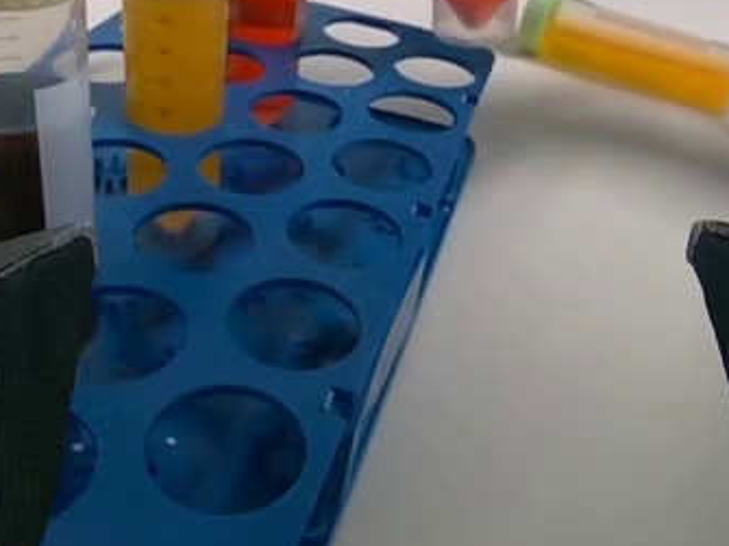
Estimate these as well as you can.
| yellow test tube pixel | 647,55 |
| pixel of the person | No person in view |
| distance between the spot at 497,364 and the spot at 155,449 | 11.0 centimetres |
